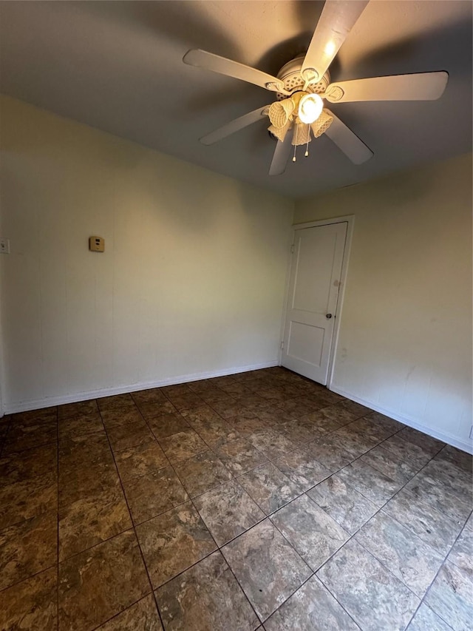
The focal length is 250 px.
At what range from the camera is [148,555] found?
115cm

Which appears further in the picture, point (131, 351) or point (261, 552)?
point (131, 351)

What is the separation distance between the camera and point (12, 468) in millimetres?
1580

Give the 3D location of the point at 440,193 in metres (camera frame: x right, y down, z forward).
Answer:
(1.79, -1.07, 2.20)

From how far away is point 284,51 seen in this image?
50.8 inches

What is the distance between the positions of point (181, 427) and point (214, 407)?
45 cm

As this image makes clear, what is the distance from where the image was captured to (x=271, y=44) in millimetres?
1262

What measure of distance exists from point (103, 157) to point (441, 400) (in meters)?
3.70

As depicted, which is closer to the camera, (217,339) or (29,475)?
(29,475)

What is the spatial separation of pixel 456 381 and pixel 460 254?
3.51ft

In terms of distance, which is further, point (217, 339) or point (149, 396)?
point (217, 339)

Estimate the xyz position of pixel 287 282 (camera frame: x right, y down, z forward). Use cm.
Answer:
(75, -48, 368)

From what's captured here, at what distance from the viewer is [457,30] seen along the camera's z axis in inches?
44.1

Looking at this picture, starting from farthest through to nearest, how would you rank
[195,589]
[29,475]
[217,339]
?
[217,339]
[29,475]
[195,589]

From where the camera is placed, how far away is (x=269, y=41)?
1.25m

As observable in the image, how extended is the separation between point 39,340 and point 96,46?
2092mm

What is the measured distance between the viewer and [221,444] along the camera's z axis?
6.40 feet

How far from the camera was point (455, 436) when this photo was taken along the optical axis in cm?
214

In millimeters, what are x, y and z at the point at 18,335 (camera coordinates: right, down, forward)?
(-1824, 167, 2092)

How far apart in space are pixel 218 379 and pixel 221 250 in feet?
5.29

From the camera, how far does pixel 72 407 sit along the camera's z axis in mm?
2303

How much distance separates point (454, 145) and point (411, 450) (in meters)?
2.45

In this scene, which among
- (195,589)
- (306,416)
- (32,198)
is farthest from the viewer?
(306,416)
